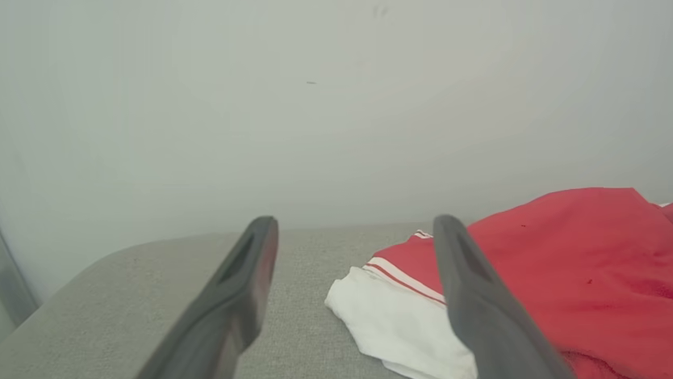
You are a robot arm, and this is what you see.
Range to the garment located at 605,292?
Roughly 10.6 in from the viewpoint.
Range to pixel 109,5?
Roughly 22.7 in from the viewpoint.
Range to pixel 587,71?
Roughly 21.6 in from the viewpoint.
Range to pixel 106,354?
Roughly 13.1 in from the viewpoint.
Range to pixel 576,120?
Roughly 22.6 in from the viewpoint.
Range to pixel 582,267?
Roughly 12.4 in from the viewpoint.
